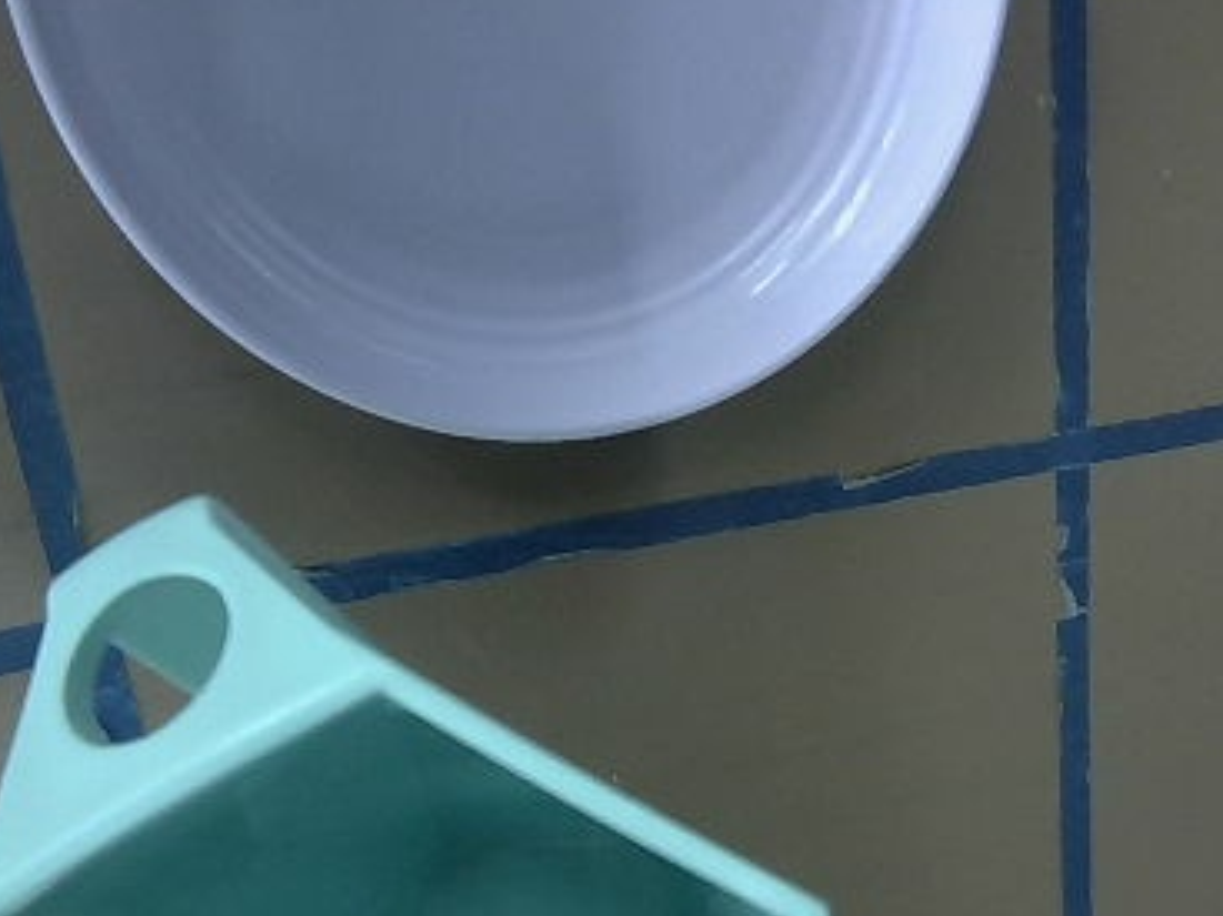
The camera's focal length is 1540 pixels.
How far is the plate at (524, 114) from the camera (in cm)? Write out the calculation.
Real size: about 18.6 cm
Edges: (54, 118), (974, 118)
Size in pixels = 974 - 54 = 920 px
Distance from the camera = focal length * real size / size in pixels = 1540 * 18.6 / 920 = 31.1 cm
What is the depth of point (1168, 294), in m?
0.39
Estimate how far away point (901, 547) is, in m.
0.39
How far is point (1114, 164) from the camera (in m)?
0.38
